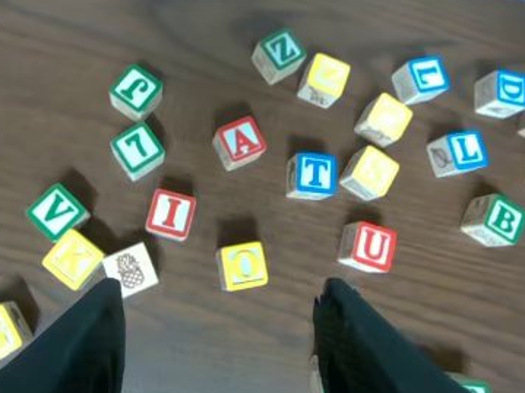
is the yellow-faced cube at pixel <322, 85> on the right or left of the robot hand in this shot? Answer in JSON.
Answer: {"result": "right"}
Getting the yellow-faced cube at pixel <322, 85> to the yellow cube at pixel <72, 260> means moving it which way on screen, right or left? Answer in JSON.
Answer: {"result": "left"}
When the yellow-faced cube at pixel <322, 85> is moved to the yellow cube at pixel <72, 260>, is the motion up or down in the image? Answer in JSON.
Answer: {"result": "down"}
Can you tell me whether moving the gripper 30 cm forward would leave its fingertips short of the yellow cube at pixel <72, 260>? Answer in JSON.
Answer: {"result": false}
